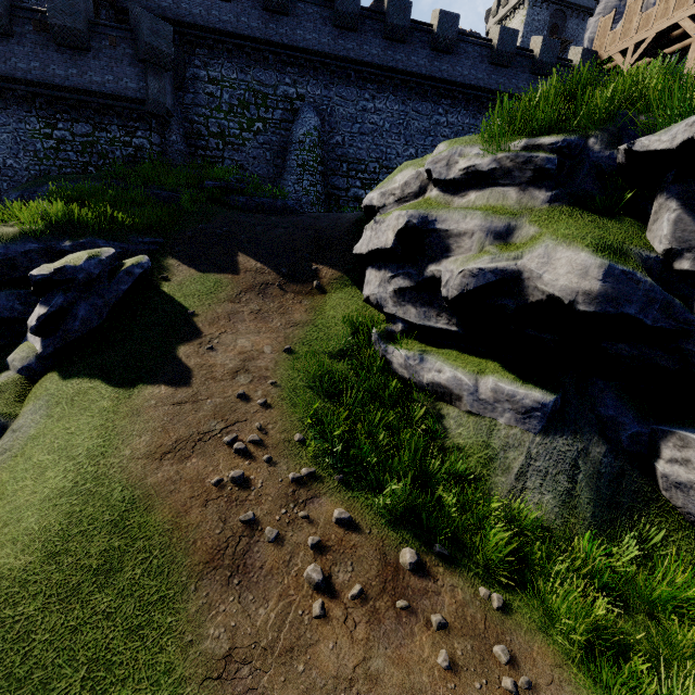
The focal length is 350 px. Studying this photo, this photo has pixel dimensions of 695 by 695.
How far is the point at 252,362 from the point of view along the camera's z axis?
9062 mm

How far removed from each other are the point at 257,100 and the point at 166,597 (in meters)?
24.2

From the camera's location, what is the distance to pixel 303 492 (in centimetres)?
634

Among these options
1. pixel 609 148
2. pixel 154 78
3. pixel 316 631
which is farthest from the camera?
pixel 154 78

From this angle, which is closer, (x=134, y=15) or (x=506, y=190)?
(x=506, y=190)

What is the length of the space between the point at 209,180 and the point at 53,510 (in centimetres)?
1572

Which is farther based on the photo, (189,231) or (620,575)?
(189,231)

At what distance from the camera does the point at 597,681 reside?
4.54 metres

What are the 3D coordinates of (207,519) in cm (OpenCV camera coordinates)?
(-225, 277, 560)

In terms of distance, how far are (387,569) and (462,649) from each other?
1.35 metres

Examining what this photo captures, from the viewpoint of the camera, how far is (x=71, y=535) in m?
5.04

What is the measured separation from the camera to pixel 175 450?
6508mm

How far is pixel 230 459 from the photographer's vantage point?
259 inches

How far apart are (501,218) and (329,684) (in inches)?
309

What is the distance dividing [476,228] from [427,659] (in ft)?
23.4

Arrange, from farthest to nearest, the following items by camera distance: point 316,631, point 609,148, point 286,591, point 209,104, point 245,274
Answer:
point 209,104, point 245,274, point 609,148, point 286,591, point 316,631

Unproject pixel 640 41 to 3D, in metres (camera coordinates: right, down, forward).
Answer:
(16.90, -17.65, 20.06)

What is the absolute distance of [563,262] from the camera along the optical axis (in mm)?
5969

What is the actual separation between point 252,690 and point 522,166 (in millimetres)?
9268

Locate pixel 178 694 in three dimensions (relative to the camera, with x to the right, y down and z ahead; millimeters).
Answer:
(-1919, 3943, 3949)

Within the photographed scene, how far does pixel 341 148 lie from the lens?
22.3 m

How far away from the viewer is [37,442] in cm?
679

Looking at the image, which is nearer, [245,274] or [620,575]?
[620,575]
